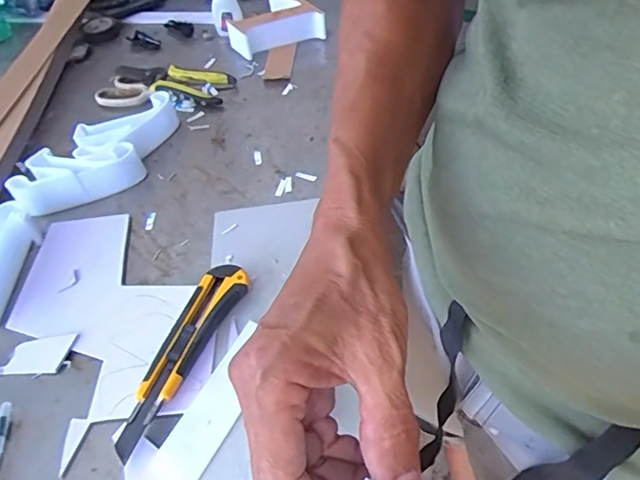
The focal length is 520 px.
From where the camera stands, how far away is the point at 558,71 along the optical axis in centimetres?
24.0

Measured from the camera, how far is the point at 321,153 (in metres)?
0.612

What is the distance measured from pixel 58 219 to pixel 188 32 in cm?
40.4

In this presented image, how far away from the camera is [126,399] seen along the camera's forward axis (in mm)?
427

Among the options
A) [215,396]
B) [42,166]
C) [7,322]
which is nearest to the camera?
[215,396]

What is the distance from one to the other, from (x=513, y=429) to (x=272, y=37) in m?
0.618

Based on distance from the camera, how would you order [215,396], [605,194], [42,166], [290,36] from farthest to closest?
[290,36] → [42,166] → [215,396] → [605,194]

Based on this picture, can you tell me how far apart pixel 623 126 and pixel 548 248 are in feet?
0.210

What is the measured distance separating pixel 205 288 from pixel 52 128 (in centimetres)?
42.3

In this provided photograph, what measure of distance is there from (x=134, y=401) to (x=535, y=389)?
1.010 feet

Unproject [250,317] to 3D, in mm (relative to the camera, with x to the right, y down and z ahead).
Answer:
(-61, 69, 462)

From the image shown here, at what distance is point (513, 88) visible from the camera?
25.6cm

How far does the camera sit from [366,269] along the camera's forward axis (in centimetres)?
23.3

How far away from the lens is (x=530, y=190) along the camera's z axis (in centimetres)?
24.3

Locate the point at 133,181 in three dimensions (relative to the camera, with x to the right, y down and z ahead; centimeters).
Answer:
(-21.7, -6.8, 61.2)

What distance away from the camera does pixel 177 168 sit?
627mm

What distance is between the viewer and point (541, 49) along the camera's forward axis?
9.85 inches

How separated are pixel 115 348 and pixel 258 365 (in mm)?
297

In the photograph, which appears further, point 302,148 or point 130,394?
point 302,148

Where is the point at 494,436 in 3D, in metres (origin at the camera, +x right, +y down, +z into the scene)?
(0.145, 0.163, 0.429)

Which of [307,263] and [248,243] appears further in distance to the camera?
[248,243]

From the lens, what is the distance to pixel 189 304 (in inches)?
18.11

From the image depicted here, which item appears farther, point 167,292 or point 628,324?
point 167,292
